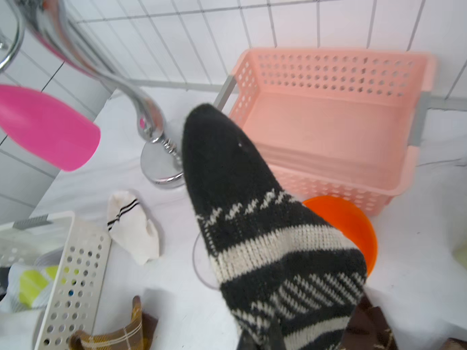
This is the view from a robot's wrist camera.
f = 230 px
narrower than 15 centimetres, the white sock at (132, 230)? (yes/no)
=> Yes
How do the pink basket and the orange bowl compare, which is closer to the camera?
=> The orange bowl
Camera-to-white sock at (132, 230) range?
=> 41.0 centimetres
